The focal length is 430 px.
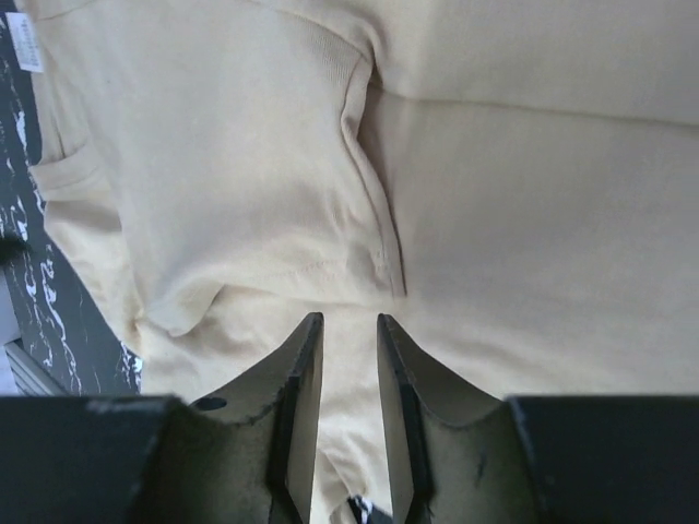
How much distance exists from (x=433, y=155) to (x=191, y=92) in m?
0.123

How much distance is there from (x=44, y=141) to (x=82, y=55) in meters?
0.092

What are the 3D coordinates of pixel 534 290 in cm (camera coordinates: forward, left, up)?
(14.1, -6.0, -0.8)

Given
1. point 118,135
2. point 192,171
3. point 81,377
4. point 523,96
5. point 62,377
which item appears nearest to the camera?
point 523,96

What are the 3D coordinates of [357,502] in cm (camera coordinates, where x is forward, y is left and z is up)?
(24.2, -0.2, -13.4)

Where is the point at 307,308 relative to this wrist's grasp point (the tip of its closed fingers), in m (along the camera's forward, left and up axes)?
(0.055, 0.020, 0.000)

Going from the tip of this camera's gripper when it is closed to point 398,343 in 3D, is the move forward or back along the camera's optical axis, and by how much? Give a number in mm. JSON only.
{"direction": "back", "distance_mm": 36}

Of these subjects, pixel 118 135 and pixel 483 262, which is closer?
pixel 483 262

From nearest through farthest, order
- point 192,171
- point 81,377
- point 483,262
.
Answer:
1. point 483,262
2. point 192,171
3. point 81,377

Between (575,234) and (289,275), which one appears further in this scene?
(289,275)

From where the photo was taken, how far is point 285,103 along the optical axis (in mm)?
169

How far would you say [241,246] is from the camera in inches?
7.67

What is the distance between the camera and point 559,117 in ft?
0.393

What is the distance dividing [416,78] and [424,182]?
0.034m

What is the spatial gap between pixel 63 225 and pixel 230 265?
0.153 meters

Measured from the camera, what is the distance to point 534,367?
0.495ft

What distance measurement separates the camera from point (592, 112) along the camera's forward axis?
0.378ft

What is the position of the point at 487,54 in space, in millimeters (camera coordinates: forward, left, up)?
(124, -39, 62)

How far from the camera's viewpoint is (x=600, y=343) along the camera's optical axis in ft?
0.444

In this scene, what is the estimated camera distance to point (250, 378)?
0.090 metres

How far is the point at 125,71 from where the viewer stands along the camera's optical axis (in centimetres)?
21.9

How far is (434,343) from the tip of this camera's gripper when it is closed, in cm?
4.2

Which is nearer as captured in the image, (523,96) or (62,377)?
(523,96)

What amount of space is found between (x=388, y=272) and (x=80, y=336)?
35.0 cm

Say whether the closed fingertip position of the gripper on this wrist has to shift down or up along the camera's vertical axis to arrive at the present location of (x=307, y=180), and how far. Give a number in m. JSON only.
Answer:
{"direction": "up", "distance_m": 0.055}

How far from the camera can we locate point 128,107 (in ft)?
0.742

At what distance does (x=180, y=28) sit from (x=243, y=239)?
9.7 centimetres
